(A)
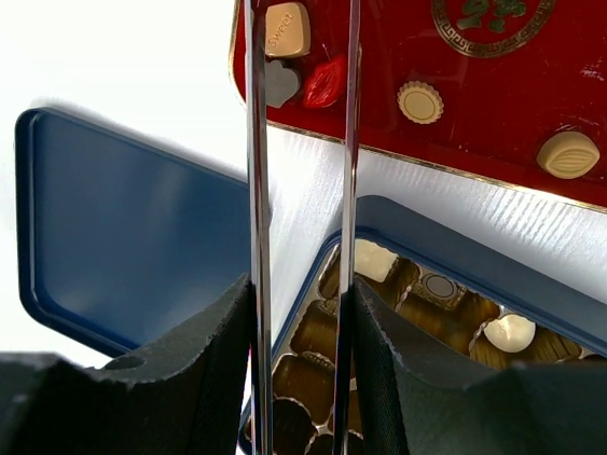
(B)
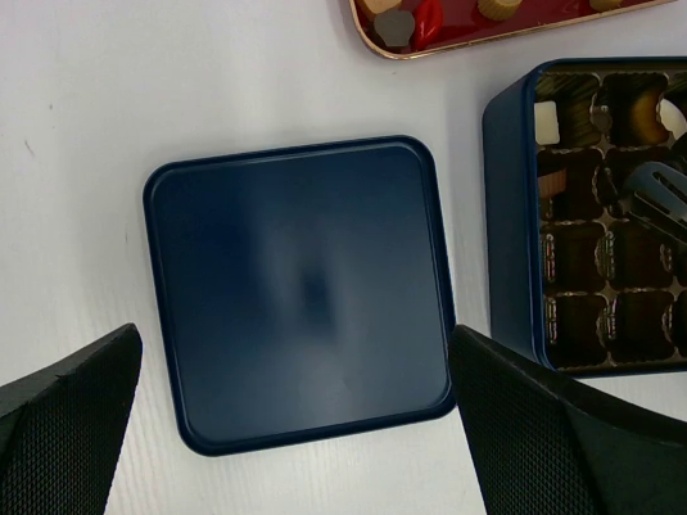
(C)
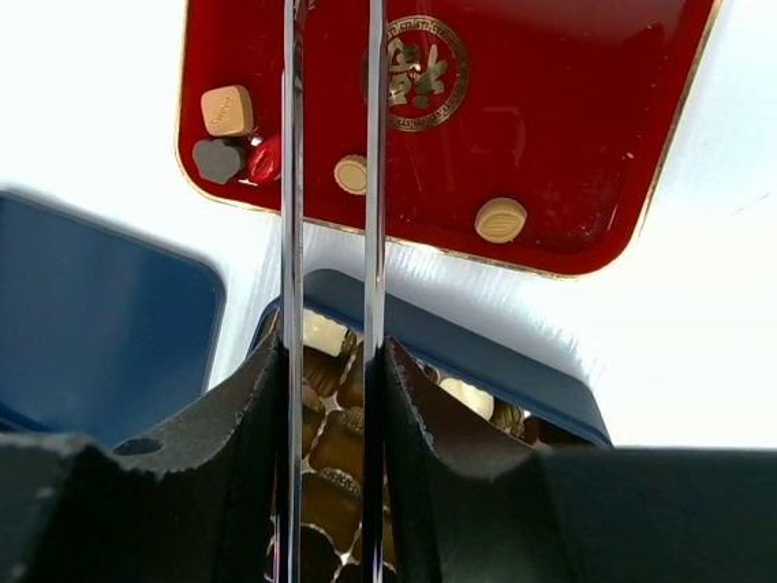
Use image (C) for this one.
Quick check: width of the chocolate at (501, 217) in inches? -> 0.9 inches
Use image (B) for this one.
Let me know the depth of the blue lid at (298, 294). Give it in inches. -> 12.8 inches
